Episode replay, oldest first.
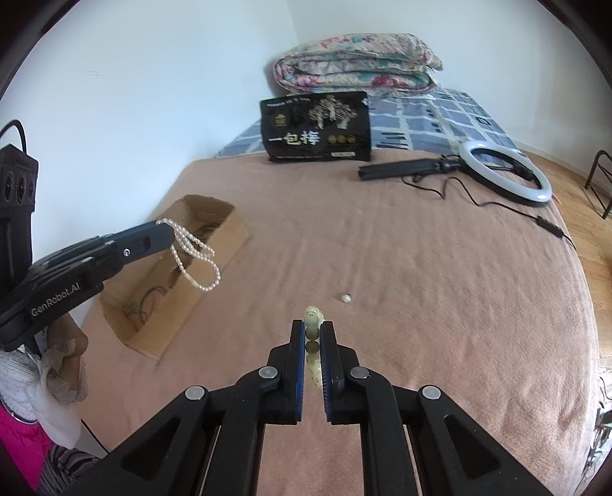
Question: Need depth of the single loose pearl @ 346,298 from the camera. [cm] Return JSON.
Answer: {"value_cm": 27.4}

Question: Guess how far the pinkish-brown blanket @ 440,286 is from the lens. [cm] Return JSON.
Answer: {"value_cm": 25.5}

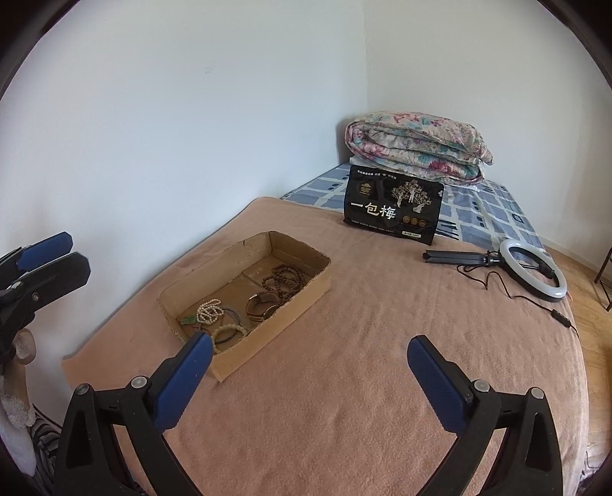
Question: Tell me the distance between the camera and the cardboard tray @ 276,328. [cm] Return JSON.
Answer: {"value_cm": 32.5}

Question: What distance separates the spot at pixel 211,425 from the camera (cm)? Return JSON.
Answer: {"value_cm": 23.1}

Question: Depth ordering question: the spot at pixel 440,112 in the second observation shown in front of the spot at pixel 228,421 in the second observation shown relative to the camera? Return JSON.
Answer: {"value": false}

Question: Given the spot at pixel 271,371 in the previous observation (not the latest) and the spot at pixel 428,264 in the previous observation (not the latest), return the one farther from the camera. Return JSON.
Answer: {"value": "spot at pixel 428,264 in the previous observation (not the latest)"}

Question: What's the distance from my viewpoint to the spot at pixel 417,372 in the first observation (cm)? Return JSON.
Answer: {"value_cm": 20.4}

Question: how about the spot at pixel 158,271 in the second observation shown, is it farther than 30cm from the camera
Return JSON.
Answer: {"value": true}

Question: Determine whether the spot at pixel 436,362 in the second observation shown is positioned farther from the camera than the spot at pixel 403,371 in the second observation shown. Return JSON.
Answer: {"value": false}

